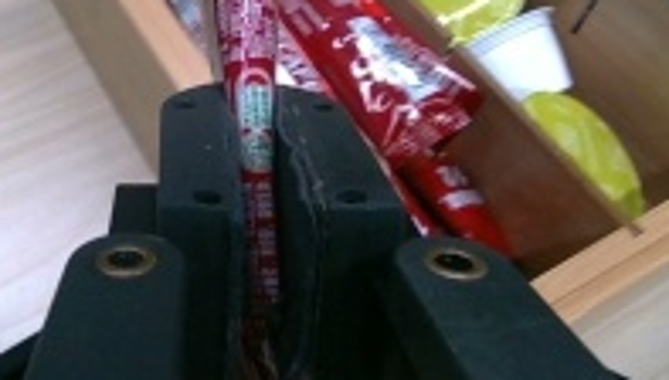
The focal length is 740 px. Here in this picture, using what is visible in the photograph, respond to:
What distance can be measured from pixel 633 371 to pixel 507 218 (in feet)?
0.227

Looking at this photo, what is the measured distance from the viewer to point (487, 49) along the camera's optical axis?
0.835 ft

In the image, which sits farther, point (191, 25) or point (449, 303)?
point (191, 25)

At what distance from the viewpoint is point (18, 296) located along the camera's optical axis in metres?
0.237

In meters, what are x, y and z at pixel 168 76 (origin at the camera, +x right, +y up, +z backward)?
(-0.047, 0.032, -0.205)

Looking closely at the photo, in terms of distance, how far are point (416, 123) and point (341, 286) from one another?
0.142 m

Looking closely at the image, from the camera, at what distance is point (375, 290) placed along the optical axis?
7.9 centimetres

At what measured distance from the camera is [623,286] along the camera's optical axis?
193mm

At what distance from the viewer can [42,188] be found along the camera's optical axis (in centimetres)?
25.8

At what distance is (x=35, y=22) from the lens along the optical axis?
296mm

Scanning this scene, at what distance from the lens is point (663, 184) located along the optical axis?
0.276 metres

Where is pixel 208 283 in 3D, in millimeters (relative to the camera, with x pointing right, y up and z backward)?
(-13, -10, -76)

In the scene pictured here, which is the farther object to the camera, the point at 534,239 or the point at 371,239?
the point at 534,239

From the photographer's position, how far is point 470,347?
63 millimetres

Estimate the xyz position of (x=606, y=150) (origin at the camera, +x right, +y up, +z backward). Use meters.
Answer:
(0.084, 0.013, -0.257)

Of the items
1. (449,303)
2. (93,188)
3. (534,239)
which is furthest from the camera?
(93,188)

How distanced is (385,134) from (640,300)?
0.118 meters

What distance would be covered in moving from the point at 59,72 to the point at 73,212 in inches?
2.58

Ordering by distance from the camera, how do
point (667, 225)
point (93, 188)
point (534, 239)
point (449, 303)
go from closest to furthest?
point (449, 303) < point (667, 225) < point (534, 239) < point (93, 188)

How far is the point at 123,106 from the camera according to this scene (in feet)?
0.878

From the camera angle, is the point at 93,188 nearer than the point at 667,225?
No

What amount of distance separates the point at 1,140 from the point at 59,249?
53mm
